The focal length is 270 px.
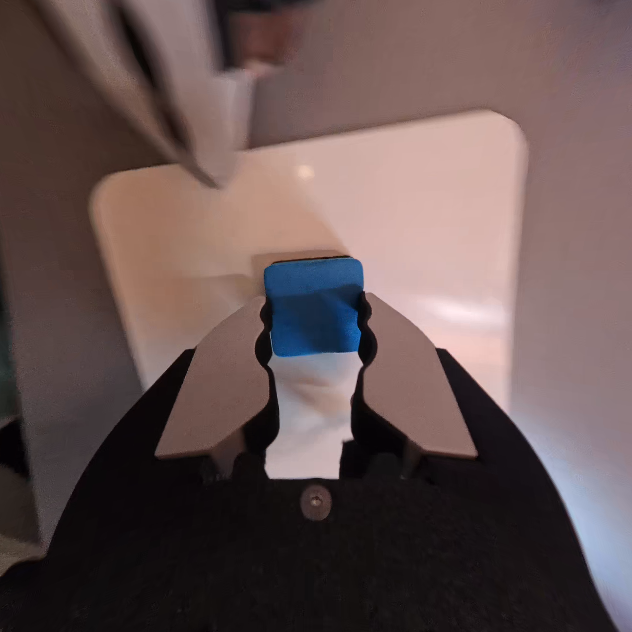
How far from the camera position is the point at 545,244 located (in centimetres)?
14.7

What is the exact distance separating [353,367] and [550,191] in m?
0.14

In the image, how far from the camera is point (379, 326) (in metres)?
0.10

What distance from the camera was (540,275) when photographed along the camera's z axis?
15.1 centimetres

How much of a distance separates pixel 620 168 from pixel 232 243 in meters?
0.21

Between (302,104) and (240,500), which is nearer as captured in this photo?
(240,500)

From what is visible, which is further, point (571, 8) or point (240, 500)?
point (571, 8)

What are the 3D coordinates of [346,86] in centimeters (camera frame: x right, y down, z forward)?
(1.5, -11.5, 13.3)

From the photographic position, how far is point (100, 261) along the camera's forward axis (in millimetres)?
158

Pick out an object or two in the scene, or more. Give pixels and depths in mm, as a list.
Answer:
- blue eraser (313, 304): 136 mm

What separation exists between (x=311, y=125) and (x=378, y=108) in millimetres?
35

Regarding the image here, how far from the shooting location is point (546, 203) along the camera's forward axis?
0.466 feet

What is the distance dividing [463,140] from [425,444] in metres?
0.15

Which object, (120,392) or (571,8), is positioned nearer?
(571,8)

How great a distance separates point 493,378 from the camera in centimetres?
16.6

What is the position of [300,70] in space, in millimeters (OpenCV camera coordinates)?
(-8, -122, 132)

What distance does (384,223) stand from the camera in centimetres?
14.7

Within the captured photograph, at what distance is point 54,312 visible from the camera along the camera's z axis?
0.547 feet
